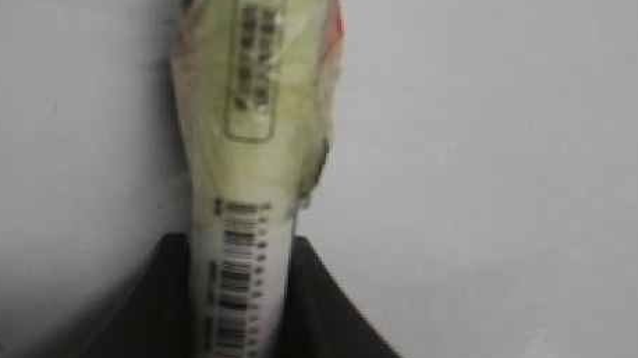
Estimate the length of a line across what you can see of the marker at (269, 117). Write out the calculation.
True size ~ 2.1 cm
Edges: (177, 106), (329, 125)
Size in the image = sqrt((329 - 177)**2 + (125 - 106)**2) = 153 px
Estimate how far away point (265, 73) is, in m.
0.083
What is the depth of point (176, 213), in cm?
11.5
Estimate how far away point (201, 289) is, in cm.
9.2
